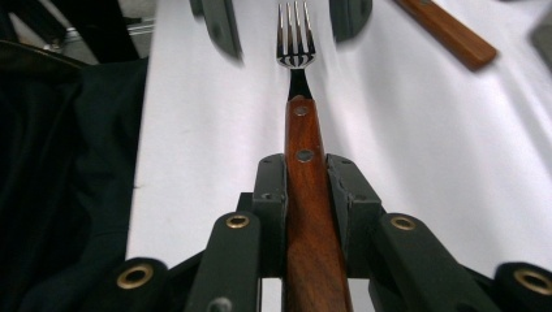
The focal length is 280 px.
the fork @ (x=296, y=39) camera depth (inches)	5.6
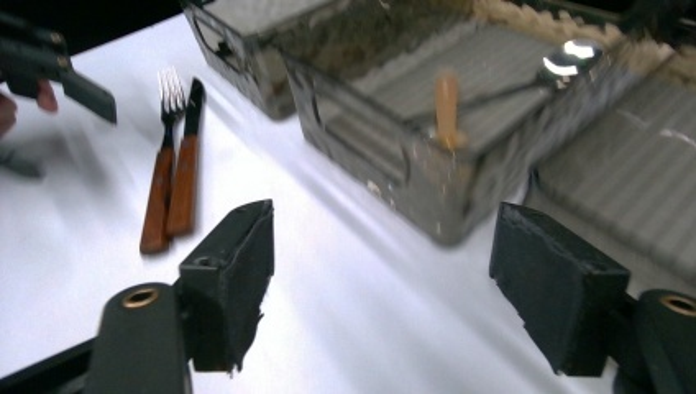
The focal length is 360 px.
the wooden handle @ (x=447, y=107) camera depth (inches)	10.8
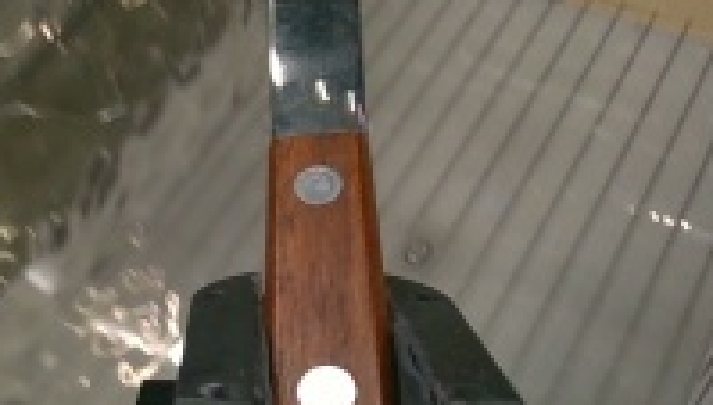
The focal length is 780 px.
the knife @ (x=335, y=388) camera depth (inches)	3.2
